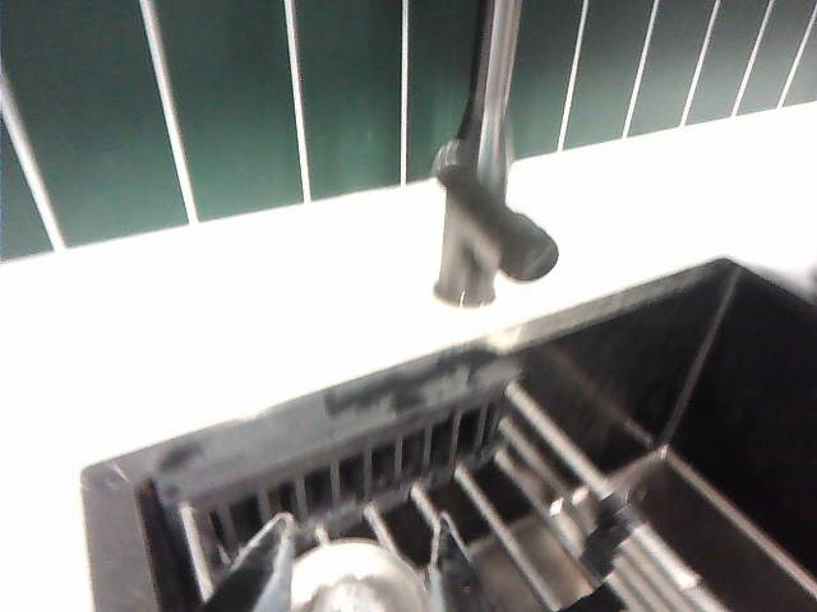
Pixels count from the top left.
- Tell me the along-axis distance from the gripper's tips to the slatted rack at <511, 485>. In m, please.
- Approximately 0.212 meters
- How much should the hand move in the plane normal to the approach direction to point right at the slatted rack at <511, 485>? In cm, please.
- 6.7 centimeters right / 20.6 centimeters down
